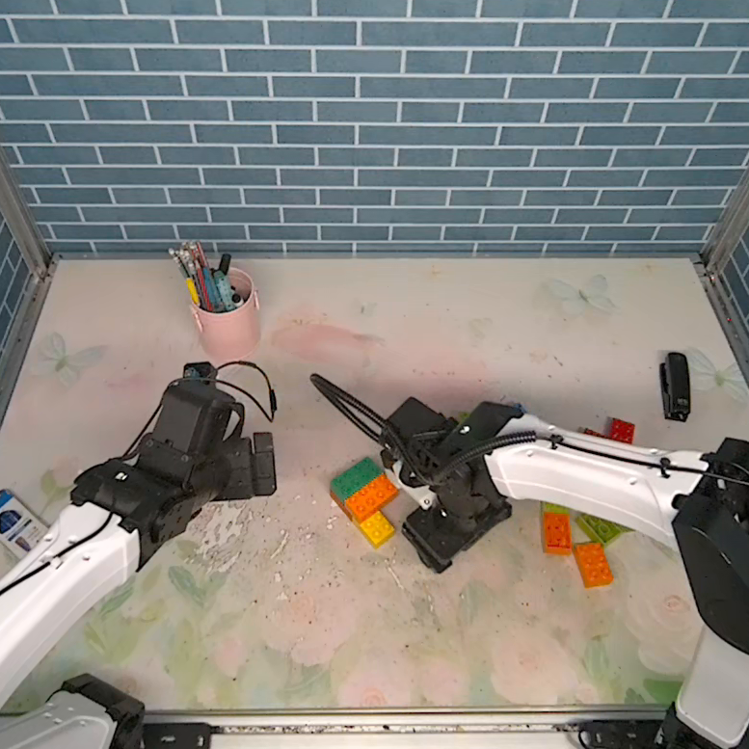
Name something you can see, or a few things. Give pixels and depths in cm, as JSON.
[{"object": "orange lego brick", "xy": [595, 569], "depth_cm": 87.3}, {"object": "orange lego brick", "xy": [557, 533], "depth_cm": 90.8}, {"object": "black small box", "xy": [671, 377], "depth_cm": 104.4}]
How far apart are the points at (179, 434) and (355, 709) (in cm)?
41.2
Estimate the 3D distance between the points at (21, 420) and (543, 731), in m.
0.797
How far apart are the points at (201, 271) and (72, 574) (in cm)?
55.2
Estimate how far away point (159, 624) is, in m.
0.847
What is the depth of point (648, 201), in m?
1.190
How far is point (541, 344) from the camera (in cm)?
112.1
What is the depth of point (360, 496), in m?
0.913
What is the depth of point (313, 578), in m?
0.886
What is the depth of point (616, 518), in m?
0.556
